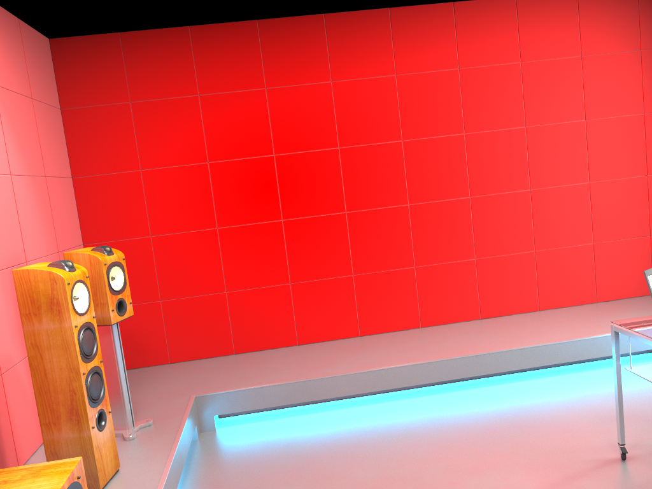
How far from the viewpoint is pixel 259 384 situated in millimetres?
3694

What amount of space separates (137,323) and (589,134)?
386 centimetres

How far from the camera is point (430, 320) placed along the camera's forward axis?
4.56m

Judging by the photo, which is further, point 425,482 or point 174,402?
point 174,402

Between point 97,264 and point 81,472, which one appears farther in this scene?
point 97,264

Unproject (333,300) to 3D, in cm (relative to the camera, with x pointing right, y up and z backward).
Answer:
(6, -44, -446)

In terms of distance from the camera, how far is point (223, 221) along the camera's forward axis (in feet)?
14.1

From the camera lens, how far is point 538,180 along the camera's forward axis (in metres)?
4.53

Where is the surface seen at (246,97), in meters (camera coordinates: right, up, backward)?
(-0.59, 1.11, -4.24)

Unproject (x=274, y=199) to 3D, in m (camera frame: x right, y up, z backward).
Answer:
(-0.40, 0.34, -4.33)

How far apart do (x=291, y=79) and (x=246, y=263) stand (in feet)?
4.70

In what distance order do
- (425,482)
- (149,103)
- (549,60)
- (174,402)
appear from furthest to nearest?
(549,60) > (149,103) > (174,402) > (425,482)

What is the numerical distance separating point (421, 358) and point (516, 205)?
1.57 m

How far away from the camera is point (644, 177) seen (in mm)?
4618

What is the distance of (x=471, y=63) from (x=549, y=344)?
2.18 metres

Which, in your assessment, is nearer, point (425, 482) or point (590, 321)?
point (425, 482)

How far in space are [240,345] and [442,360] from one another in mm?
1583

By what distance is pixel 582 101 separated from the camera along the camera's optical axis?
450 centimetres

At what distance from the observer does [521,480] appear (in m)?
2.69

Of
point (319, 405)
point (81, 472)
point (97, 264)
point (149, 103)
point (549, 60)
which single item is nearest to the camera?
point (81, 472)

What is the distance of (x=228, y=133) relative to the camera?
4.25 m

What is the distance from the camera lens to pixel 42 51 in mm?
3896

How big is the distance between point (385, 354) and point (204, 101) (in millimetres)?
2280
